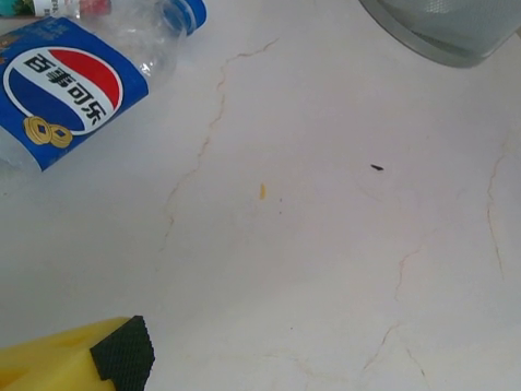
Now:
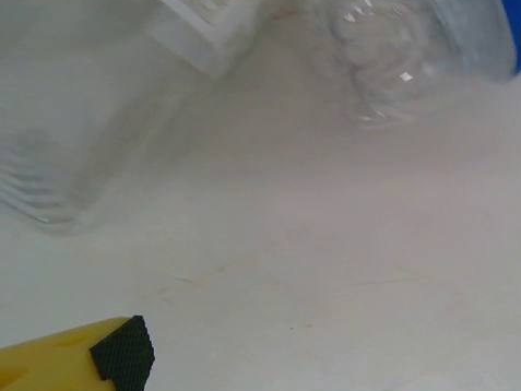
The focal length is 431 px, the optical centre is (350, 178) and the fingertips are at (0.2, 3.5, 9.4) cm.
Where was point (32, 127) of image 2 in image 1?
out of view
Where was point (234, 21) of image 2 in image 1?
out of view
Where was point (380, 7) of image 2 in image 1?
out of view
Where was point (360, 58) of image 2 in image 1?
out of view
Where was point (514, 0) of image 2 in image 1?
[5, 111]
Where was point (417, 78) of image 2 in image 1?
out of view
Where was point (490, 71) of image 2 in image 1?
[22, 166]
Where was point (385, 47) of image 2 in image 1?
out of view
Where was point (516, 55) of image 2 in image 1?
[26, 147]
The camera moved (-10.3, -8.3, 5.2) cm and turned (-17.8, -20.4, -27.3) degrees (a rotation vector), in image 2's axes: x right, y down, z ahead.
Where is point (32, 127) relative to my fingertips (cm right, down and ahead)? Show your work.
Same point in image 1: out of view, so can't triangulate
Depth ≈ 15.4 cm
Right of the camera = (x - centre x) · depth / focal length = (32 - 350) · 15.4 / 431 = -11.4 cm
Down from the camera = (y - centre y) · depth / focal length = (127 - 178) · 15.4 / 431 = -1.8 cm
Offset = (right, down, depth) - fingertips = (-11.4, -1.8, 15.4) - (0.2, 3.5, 9.4) = (-11.6, -5.3, 6.0) cm
Would closing now pinch that exact spot? no
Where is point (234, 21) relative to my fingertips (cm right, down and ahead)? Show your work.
Same point in image 1: out of view, so can't triangulate
Depth ≈ 12.6 cm
Right of the camera = (x - centre x) · depth / focal length = (234 - 350) · 12.6 / 431 = -3.4 cm
Down from the camera = (y - centre y) · depth / focal length = (21 - 178) · 12.6 / 431 = -4.6 cm
Offset = (right, down, depth) - fingertips = (-3.4, -4.6, 12.6) - (0.2, 3.5, 9.4) = (-3.6, -8.1, 3.2) cm
Would closing now pinch that exact spot? no
